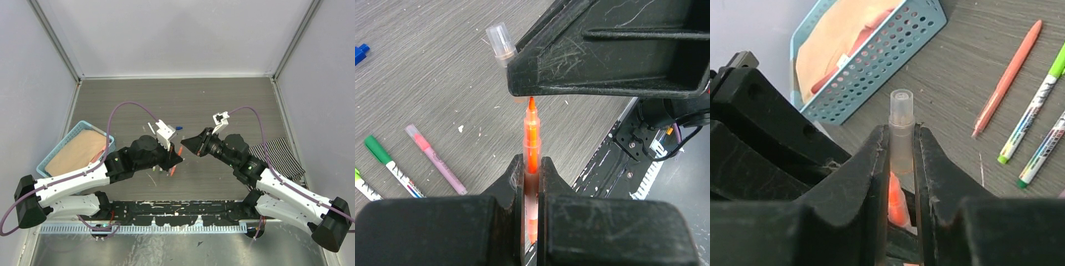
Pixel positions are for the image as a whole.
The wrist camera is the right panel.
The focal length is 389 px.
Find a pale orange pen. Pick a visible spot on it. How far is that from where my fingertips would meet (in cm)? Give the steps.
Where the fingertips would meet: at (899, 132), depth ≈ 14.9 cm
Pale orange pen: at (1009, 76), depth ≈ 41.5 cm
Forward = object depth - fingertip depth = 41.5 - 14.9 = 26.6 cm
Right of the fingertips ≈ 11.4 cm
Down from the fingertips ≈ -2.8 cm
Total distance = √(forward² + right² + down²) = √(26.6² + 11.4² + (-2.8)²) = 29.1 cm
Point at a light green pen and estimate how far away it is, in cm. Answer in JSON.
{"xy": [1040, 99], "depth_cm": 37.9}
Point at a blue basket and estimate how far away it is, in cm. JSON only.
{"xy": [901, 46], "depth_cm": 54.6}
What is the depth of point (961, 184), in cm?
8.7
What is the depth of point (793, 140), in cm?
17.6
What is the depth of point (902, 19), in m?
0.51
